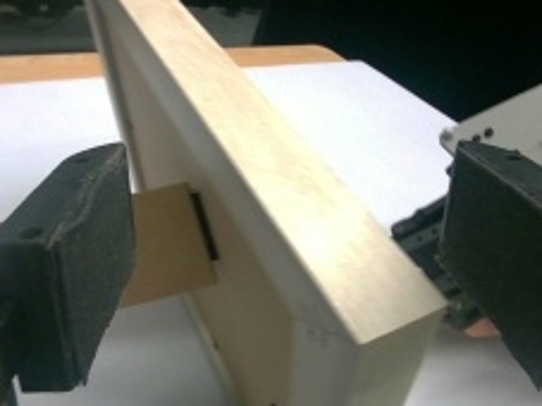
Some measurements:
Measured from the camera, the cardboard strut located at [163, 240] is 7.6 inches away.
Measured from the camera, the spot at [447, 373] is 13.6 inches away.
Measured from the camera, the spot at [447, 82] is 40.0 inches away.
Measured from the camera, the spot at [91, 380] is 10.5 inches away.
